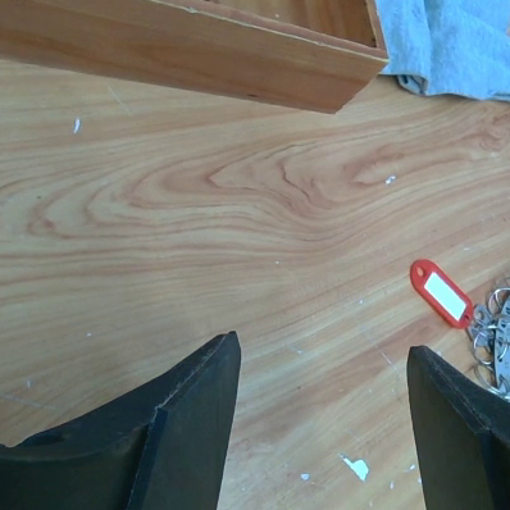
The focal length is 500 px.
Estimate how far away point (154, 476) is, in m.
0.08
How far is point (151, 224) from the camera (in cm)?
20.8
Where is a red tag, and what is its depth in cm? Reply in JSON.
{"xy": [436, 287], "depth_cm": 28.6}
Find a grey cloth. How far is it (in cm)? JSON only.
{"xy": [450, 46], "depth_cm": 32.1}
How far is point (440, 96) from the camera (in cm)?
33.8
